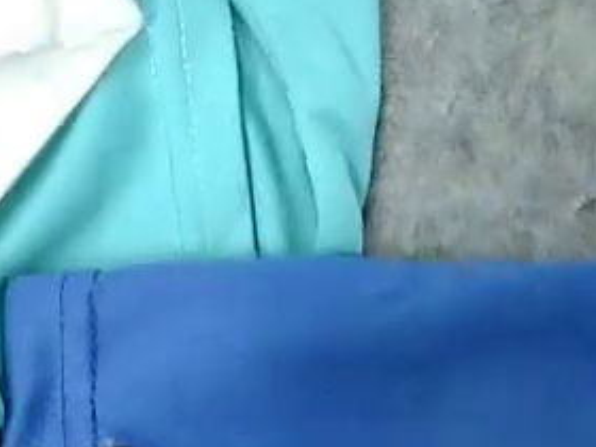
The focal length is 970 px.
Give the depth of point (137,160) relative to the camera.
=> Around 19 centimetres.
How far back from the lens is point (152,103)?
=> Around 19 centimetres.
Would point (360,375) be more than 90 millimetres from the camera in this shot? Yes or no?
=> Yes.
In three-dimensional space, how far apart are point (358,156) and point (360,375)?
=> Around 4 centimetres.
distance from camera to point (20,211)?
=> Around 18 centimetres.
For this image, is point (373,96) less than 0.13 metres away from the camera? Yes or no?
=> No.
